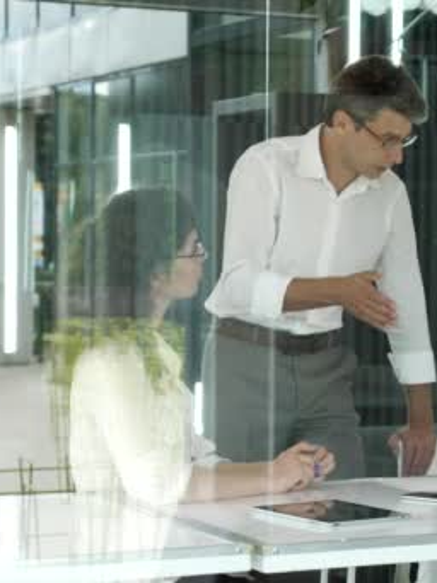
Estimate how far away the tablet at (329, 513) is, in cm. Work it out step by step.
Edges: (254, 513), (404, 514)
Physical span ~ 26.1 cm
Apparent span = sqrt((404 - 254)**2 + (514 - 513)**2) = 150 px
Focal length ~ 1650 px
Depth = focal length * physical span / apparent span = 1650 * 26.1 / 150 = 287.1 cm
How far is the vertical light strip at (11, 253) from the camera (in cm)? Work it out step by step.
Edges: (11, 124), (10, 355)
Physical span ~ 36.5 cm
Apparent span = sqrt((11 - 10)**2 + (355 - 124)**2) = 231 px
Depth = focal length * physical span / apparent span = 1650 * 36.5 / 231 = 260.7 cm
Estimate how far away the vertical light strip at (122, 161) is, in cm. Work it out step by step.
Edges: (124, 122), (123, 191)
Physical span ~ 11.1 cm
Apparent span = sqrt((124 - 123)**2 + (191 - 122)**2) = 69 px
Depth = focal length * physical span / apparent span = 1650 * 11.1 / 69 = 265.4 cm
